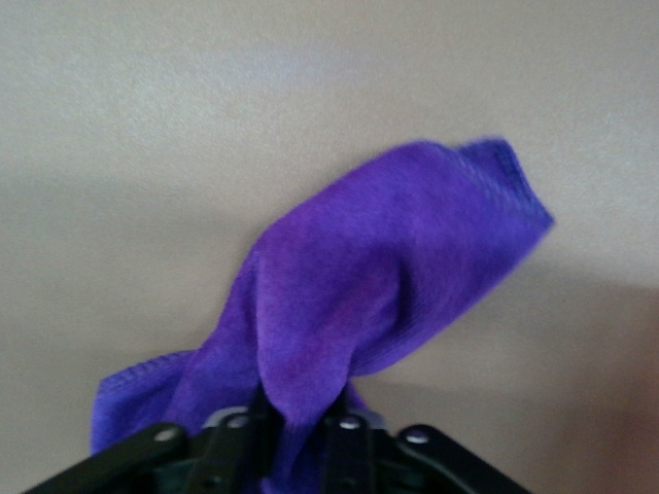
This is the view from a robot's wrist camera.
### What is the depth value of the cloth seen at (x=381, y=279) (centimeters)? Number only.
14.0

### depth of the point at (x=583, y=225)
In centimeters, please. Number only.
15.4

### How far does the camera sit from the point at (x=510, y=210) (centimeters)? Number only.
14.8

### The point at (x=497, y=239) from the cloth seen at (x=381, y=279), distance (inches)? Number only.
1.9

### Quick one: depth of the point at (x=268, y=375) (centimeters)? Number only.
12.6

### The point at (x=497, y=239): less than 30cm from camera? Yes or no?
yes

